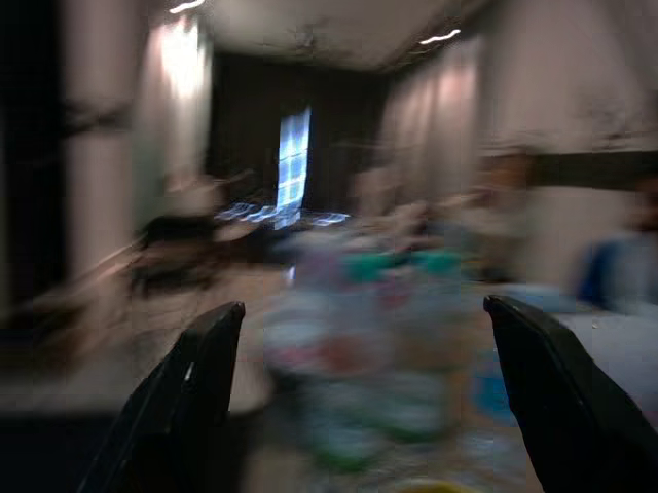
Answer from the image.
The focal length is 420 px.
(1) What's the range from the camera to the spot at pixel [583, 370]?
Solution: 7.3 centimeters or so.
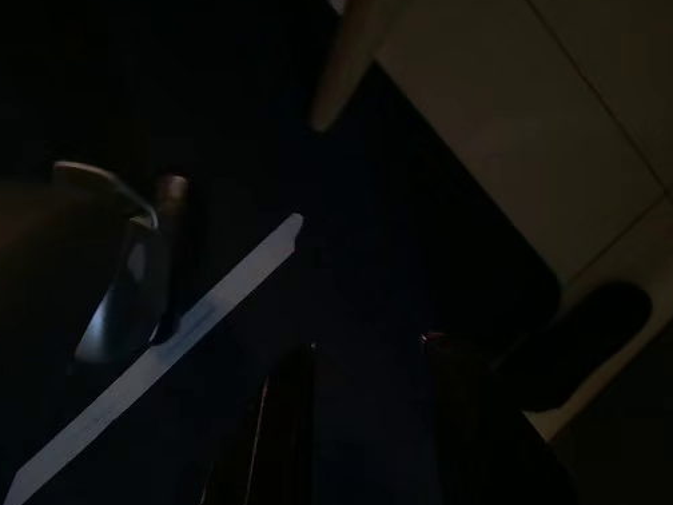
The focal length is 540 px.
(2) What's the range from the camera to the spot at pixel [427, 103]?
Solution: 59.9 centimeters or so.
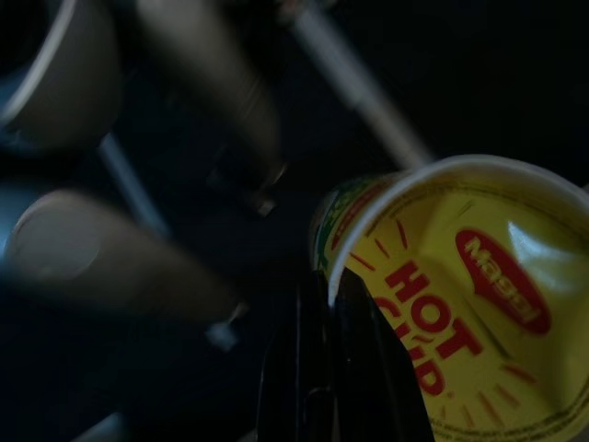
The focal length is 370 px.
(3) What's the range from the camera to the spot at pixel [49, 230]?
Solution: 26.2 centimeters or so.
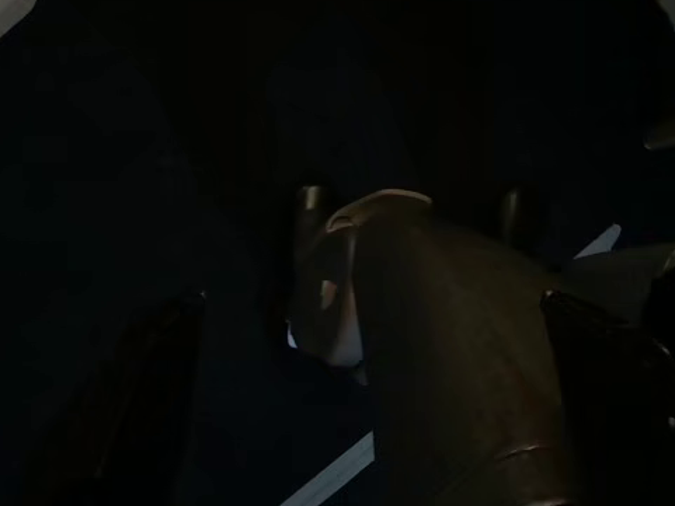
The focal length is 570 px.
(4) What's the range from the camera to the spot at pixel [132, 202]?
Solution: 64.5 centimeters or so.
